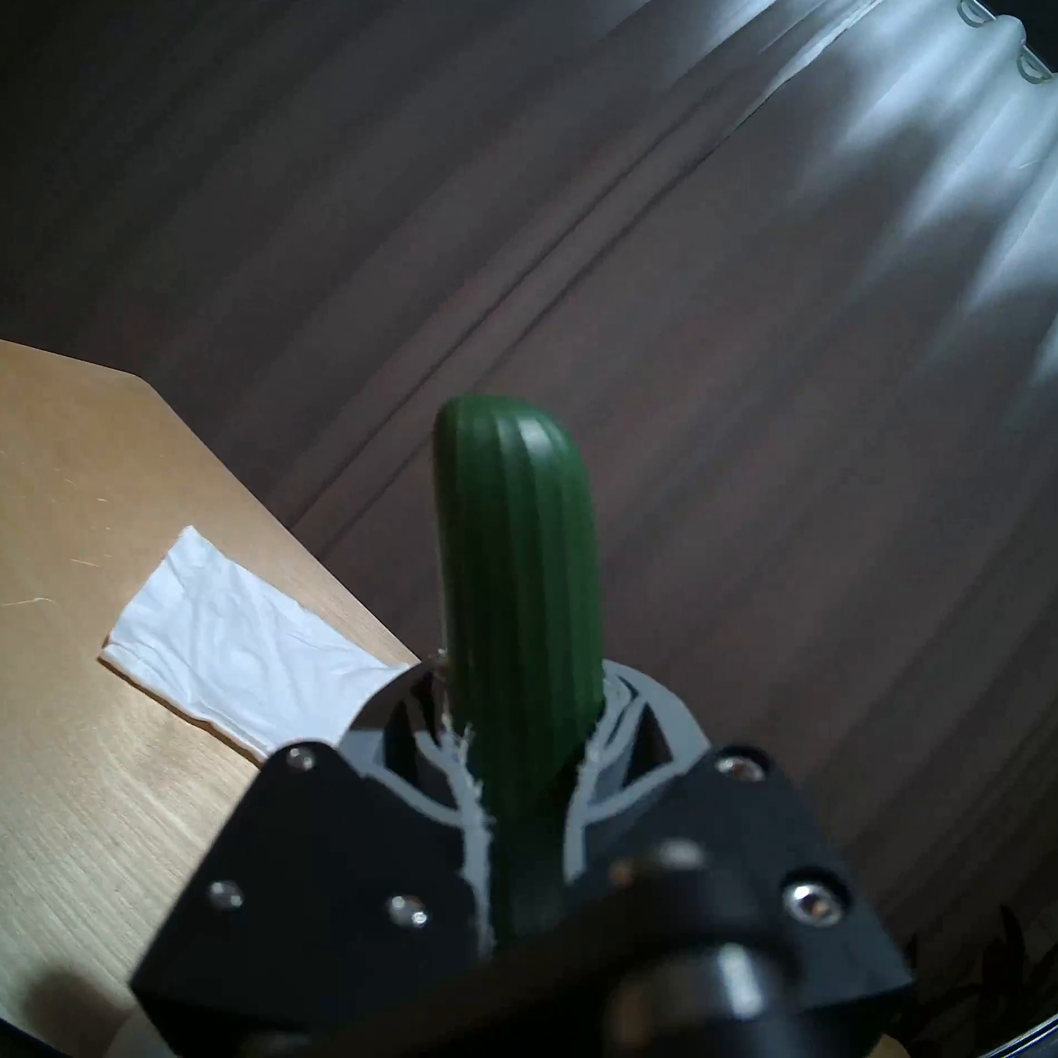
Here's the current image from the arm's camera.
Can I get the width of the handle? around 27 millimetres
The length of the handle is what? around 71 millimetres
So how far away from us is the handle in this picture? around 89 millimetres
